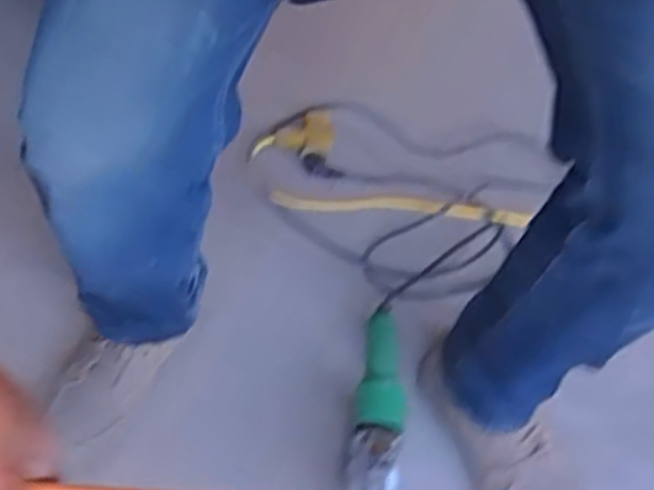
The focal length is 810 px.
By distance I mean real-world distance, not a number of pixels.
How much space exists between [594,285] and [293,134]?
2.360 ft

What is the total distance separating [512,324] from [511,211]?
479 millimetres

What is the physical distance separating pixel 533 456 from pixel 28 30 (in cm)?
90.5

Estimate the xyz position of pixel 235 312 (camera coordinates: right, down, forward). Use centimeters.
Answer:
(-12.4, 9.0, 107.5)

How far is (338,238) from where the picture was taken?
113.6 cm

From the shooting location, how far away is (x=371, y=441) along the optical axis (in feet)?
2.620

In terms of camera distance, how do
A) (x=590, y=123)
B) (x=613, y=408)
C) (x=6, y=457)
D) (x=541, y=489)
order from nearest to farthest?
1. (x=6, y=457)
2. (x=590, y=123)
3. (x=541, y=489)
4. (x=613, y=408)

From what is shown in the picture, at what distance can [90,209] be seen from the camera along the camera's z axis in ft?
1.758

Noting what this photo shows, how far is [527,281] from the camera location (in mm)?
655

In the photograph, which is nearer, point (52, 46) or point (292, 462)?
point (52, 46)

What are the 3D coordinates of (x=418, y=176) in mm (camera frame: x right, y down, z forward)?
(127, -96, 1196)

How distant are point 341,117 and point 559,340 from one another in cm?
67.2

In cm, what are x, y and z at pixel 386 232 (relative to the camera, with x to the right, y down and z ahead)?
(7.9, -1.6, 114.0)

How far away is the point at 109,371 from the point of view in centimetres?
85.9

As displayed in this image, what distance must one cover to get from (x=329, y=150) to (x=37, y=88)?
2.457 ft

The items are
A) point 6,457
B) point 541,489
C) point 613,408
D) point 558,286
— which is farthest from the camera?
point 613,408

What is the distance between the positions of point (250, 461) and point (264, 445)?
27mm

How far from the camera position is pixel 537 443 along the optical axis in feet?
2.829

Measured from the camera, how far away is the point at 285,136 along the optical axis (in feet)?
4.047

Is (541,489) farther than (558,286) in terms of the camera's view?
Yes

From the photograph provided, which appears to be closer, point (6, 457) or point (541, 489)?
point (6, 457)

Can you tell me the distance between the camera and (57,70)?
0.491 m

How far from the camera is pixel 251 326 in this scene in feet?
3.522
